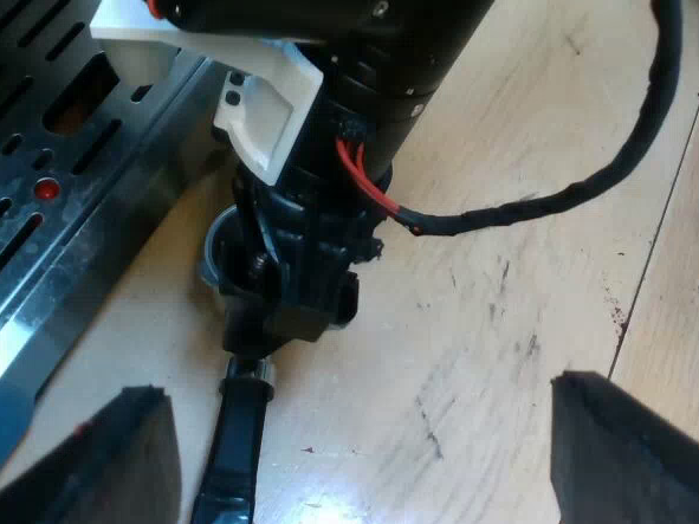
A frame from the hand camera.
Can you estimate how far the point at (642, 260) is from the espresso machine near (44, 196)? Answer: The distance is about 32.7 cm.
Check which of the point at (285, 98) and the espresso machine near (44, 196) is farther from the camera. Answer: Farther: the espresso machine near (44, 196)
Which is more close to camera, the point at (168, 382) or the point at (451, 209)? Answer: It's the point at (168, 382).
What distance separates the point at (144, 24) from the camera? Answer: It's roughly 22.8 cm from the lens.
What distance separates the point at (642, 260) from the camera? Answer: Maybe 42.6 cm.
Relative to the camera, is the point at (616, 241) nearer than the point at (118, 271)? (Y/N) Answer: N
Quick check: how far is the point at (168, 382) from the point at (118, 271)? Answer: 5.9 cm or so.
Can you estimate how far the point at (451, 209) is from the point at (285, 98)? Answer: They're about 20.8 cm apart.
